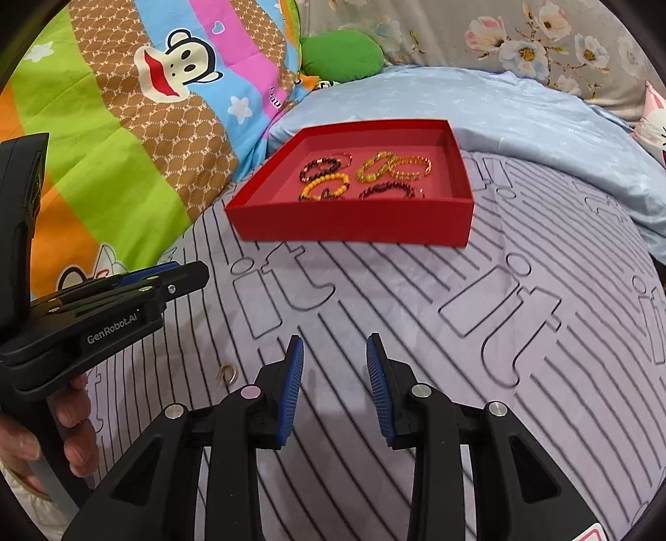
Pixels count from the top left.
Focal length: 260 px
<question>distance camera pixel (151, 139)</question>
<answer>Pixel (151, 139) sits about 28.4 cm away.</answer>
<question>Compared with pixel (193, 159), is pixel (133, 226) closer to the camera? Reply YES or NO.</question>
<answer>YES</answer>
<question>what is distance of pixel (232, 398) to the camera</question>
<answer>Looks like 7.2 cm.</answer>
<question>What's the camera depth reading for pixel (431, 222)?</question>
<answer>The depth is 19.7 cm.</answer>
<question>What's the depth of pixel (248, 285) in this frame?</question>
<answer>23.6 cm from the camera.</answer>
